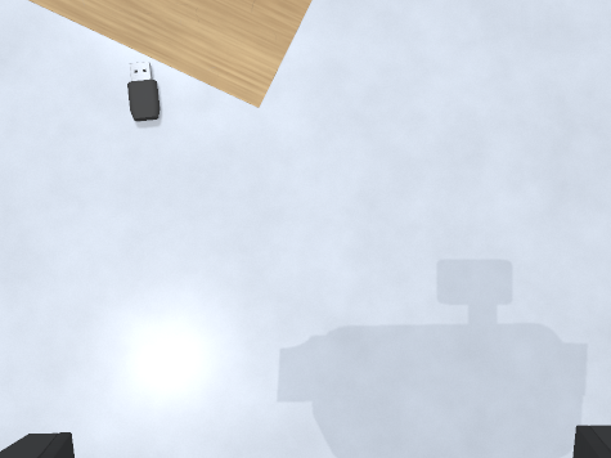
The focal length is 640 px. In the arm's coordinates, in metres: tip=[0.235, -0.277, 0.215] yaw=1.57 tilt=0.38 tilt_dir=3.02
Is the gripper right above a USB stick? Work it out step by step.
USB stick: pixel (143, 93)
Spot straight below the gripper: (303, 368)
Error right in the image ≈ -0.096 m
Error up in the image ≈ 0.167 m
Image right, in the arm's axes = (cos(yaw), sin(yaw)) = (cos(1.57), sin(1.57)) = (0.001, 1.000)
Image up, in the arm's axes = (-sin(yaw), cos(yaw)) = (-1.000, 0.001)
Move = error right × image right + error up × image up = -0.096 × (0.001, 1.000) + 0.167 × (-1.000, 0.001) = (-0.167, -0.096) m
New position = tip + move = (0.235, -0.277) + (-0.167, -0.096) = (0.068, -0.373) m
Distance to move = √((-0.167)² + (-0.096)²) = 0.193 m
Lined up (within 0.02 m)? 0.193 ≥ 0.02, so no
